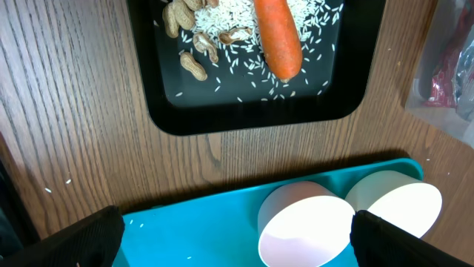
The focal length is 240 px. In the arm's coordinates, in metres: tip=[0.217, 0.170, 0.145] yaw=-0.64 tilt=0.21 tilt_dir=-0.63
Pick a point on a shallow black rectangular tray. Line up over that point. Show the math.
Shallow black rectangular tray: at (209, 111)
Where the gripper would land: (203, 101)
Gap right in the image: about 0.005 m
Gap up in the image: about -0.009 m
Image right, in the arm's axes = (cos(yaw), sin(yaw)) = (cos(-0.64), sin(-0.64)) = (0.802, -0.597)
Image up, in the arm's axes = (-sin(yaw), cos(yaw)) = (0.597, 0.802)
Move = gap right * image right + gap up * image up = 0.005 * (0.802, -0.597) + (-0.009) * (0.597, 0.802) = (-0.001, -0.010) m
New position = tip + move = (0.217, 0.170) + (-0.001, -0.010) = (0.216, 0.160) m
Length of the move = sqrt((-0.001)^2 + (-0.010)^2) = 0.010 m
Lined up to begin with (within 0.02 m)? 0.010 < 0.02, so yes
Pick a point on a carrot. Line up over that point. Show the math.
Carrot: at (278, 33)
Where the gripper would land: (203, 101)
Gap right in the image: about 0.058 m
Gap up in the image: about 0.062 m
Image right, in the arm's axes = (cos(yaw), sin(yaw)) = (cos(-0.64), sin(-0.64)) = (0.802, -0.597)
Image up, in the arm's axes = (-sin(yaw), cos(yaw)) = (0.597, 0.802)
Move = gap right * image right + gap up * image up = 0.058 * (0.802, -0.597) + 0.062 * (0.597, 0.802) = (0.084, 0.015) m
New position = tip + move = (0.217, 0.170) + (0.084, 0.015) = (0.301, 0.185) m
Length of the move = sqrt(0.084^2 + 0.015^2) = 0.085 m
Lined up to begin with (within 0.02 m)? 0.085 >= 0.02, so no
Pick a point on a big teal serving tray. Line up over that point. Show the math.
Big teal serving tray: at (198, 232)
Where the gripper would land: (203, 101)
Gap right in the image: about -0.015 m
Gap up in the image: about -0.171 m
Image right, in the arm's axes = (cos(yaw), sin(yaw)) = (cos(-0.64), sin(-0.64)) = (0.802, -0.597)
Image up, in the arm's axes = (-sin(yaw), cos(yaw)) = (0.597, 0.802)
Move = gap right * image right + gap up * image up = -0.015 * (0.802, -0.597) + (-0.171) * (0.597, 0.802) = (-0.114, -0.128) m
New position = tip + move = (0.217, 0.170) + (-0.114, -0.128) = (0.103, 0.042) m
Length of the move = sqrt((-0.114)^2 + (-0.128)^2) = 0.171 m
Lined up to begin with (within 0.02 m)? 0.171 >= 0.02, so no
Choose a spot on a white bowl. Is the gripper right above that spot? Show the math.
White bowl: at (401, 199)
Where the gripper would land: (203, 101)
Gap right in the image: about 0.221 m
Gap up in the image: about -0.116 m
Image right, in the arm's axes = (cos(yaw), sin(yaw)) = (cos(-0.64), sin(-0.64)) = (0.802, -0.597)
Image up, in the arm's axes = (-sin(yaw), cos(yaw)) = (0.597, 0.802)
Move = gap right * image right + gap up * image up = 0.221 * (0.802, -0.597) + (-0.116) * (0.597, 0.802) = (0.108, -0.225) m
New position = tip + move = (0.217, 0.170) + (0.108, -0.225) = (0.325, -0.055) m
Length of the move = sqrt(0.108^2 + (-0.225)^2) = 0.250 m
Lined up (within 0.02 m)? 0.250 >= 0.02, so no
